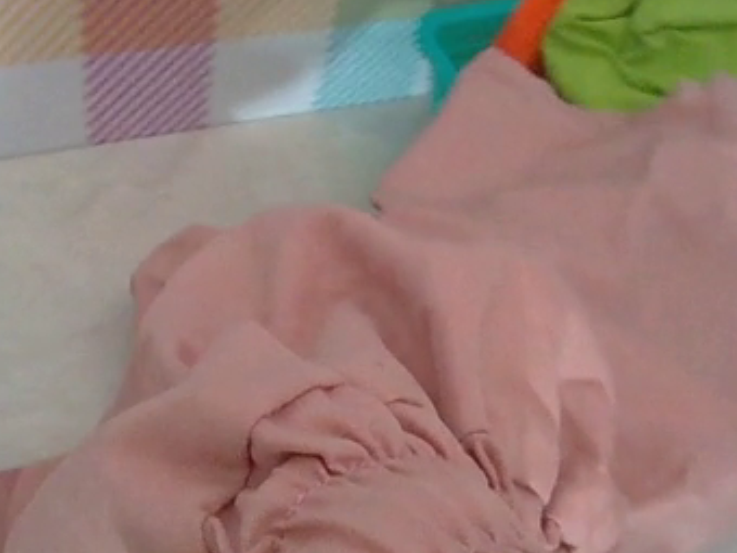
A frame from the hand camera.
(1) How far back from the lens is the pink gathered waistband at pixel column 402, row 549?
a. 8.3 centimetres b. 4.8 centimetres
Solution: a. 8.3 centimetres
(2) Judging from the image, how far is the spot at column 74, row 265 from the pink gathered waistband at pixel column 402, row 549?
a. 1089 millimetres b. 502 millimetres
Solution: b. 502 millimetres
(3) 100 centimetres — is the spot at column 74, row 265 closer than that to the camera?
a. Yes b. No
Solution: a. Yes
